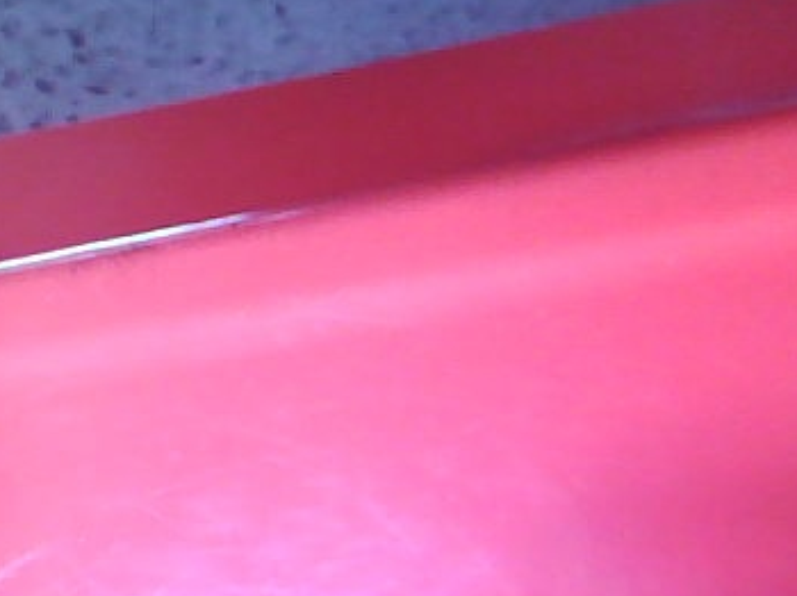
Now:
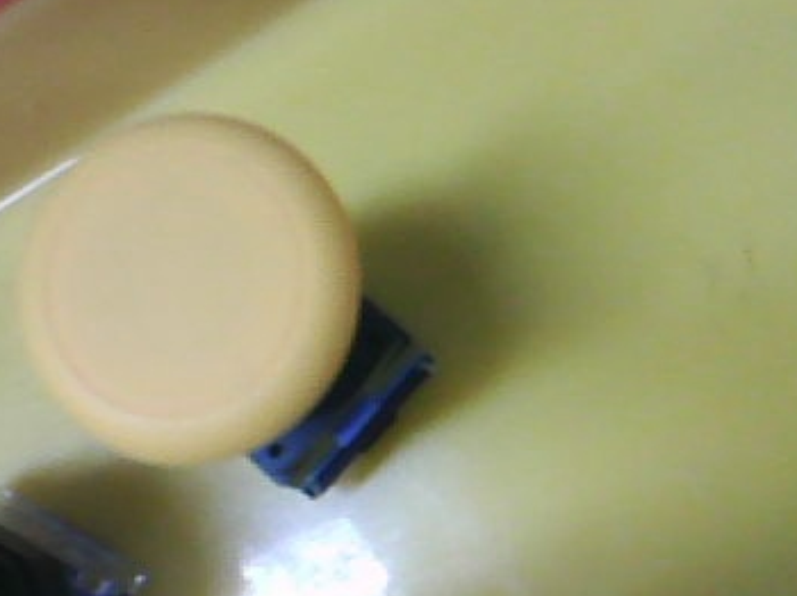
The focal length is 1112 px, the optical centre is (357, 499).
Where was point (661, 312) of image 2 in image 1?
out of view
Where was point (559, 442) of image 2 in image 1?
out of view
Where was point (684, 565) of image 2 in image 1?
out of view
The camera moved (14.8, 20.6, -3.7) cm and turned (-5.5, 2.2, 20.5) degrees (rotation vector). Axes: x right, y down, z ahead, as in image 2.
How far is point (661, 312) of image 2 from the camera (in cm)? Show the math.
In image 1: out of view, so can't triangulate
Depth ≈ 18.8 cm
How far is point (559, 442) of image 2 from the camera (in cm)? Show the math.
In image 1: out of view, so can't triangulate
Depth ≈ 19.0 cm
